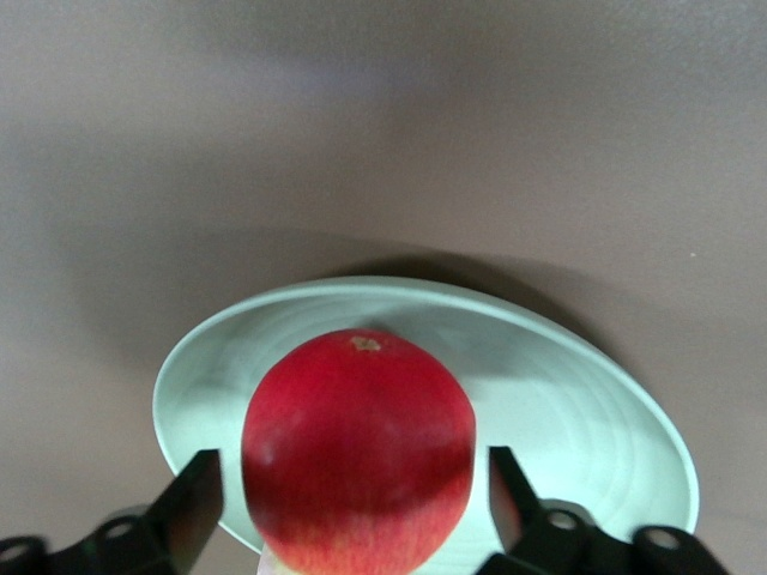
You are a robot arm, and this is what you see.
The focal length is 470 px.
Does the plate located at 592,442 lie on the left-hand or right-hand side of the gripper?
right
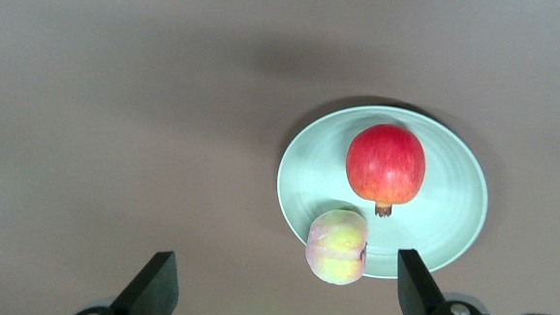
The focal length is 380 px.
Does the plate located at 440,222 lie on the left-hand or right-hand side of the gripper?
right
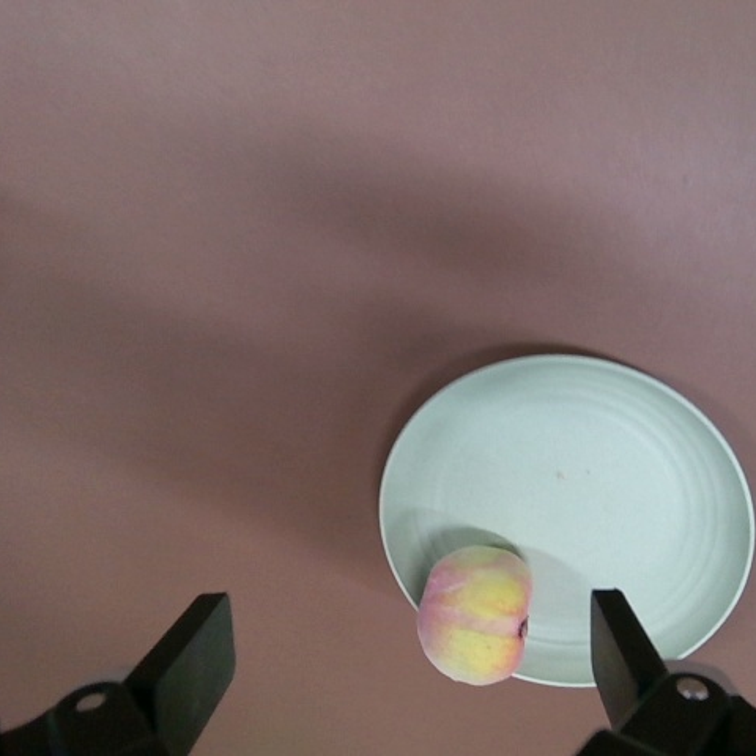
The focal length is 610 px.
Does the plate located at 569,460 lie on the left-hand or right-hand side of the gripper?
right
